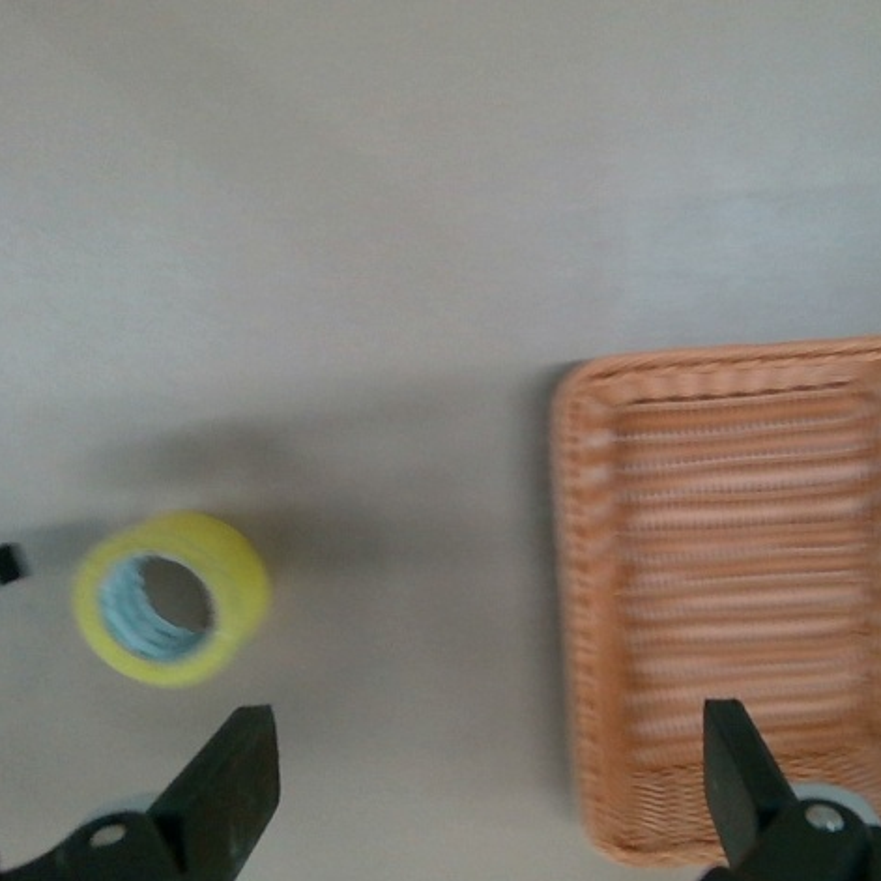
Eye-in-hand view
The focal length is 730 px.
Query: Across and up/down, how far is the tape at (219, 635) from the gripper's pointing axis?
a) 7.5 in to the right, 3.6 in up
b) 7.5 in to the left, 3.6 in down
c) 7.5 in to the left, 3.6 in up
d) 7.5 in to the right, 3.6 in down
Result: b
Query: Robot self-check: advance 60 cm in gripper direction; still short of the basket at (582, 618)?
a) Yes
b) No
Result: b
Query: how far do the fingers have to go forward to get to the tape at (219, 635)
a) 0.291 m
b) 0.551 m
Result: a
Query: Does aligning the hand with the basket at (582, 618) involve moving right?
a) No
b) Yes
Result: b
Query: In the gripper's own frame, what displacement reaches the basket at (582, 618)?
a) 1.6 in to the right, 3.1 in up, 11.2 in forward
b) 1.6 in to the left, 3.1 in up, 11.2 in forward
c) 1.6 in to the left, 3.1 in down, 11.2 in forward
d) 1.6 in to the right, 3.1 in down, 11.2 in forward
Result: d
